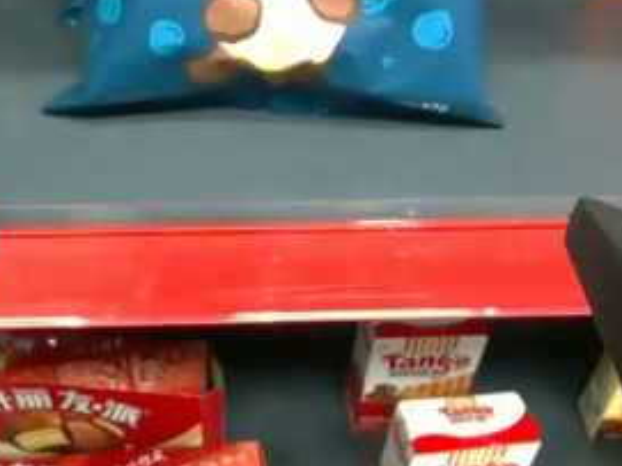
Operator: I want to know how far the spot at (432, 70) is from the camera.
[A] 0.094 m
[B] 0.344 m
[C] 0.180 m
Robot: B
Operator: whats closer to the camera the spot at (361, 428) or the spot at (120, 49)
[A] the spot at (120, 49)
[B] the spot at (361, 428)
Robot: A
Operator: Less than 0.67 m from the camera: is that where the spot at (517, 226) is?
[A] Yes
[B] No
Robot: A
Operator: I'd like the distance from the camera to the spot at (611, 141).
[A] 0.361 m
[B] 0.589 m
Robot: A
Operator: nearer the camera? the spot at (99, 441) or the spot at (42, 10)
[A] the spot at (99, 441)
[B] the spot at (42, 10)
Robot: B
Operator: From the spot at (99, 441), how far is the spot at (432, 70)?
[A] 0.440 m
[B] 0.300 m
Robot: A
Operator: Please determine how far apart the spot at (517, 226) and the spot at (120, 49) are.
[A] 0.180 m
[B] 0.074 m
[C] 0.115 m
Robot: A
Operator: Measure how far the spot at (361, 428) and the spot at (42, 10) are from each other.
[A] 0.133 m
[B] 0.249 m
[C] 0.467 m
Robot: C
